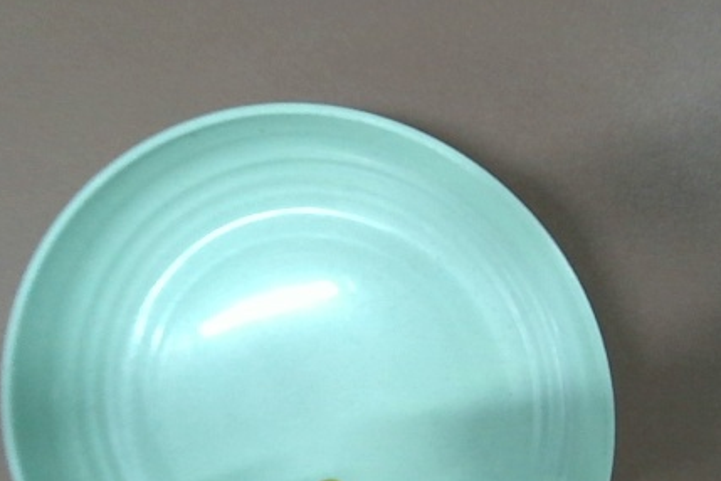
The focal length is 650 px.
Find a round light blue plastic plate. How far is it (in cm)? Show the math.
Position in the image: (293, 295)
Endpoints: (6, 352), (606, 360)
Apparent span = √((606 − 6)² + (360 − 352)²) = 600 px
Actual span ≈ 19.3 cm
Depth = focal length × actual span ÷ apparent span = 650 × 19.3 ÷ 600 = 20.9 cm
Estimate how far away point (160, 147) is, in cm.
20.0
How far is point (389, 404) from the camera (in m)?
0.223
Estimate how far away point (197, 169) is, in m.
0.210
